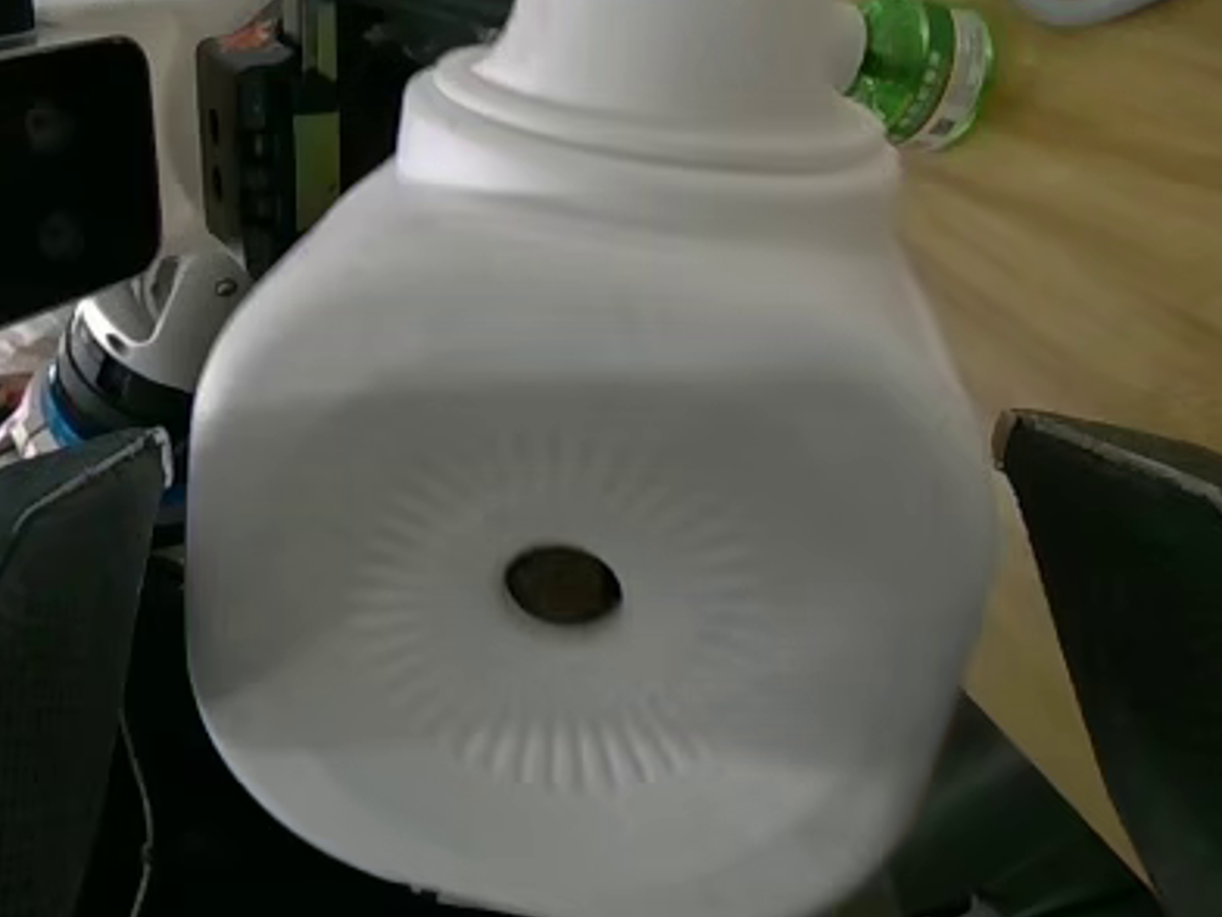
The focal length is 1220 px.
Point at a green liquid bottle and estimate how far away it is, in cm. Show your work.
Location: (924, 82)
Edge pixels: (864, 60), (990, 81)
Size in pixels = sqrt((990 - 864)^2 + (81 - 60)^2) = 128 px
Physical size: about 3.8 cm
Distance from the camera = focal length * physical size / size in pixels = 1220 * 3.8 / 128 = 36.2 cm
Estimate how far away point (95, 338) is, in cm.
33.4
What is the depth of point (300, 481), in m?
0.084
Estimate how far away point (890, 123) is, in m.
0.354
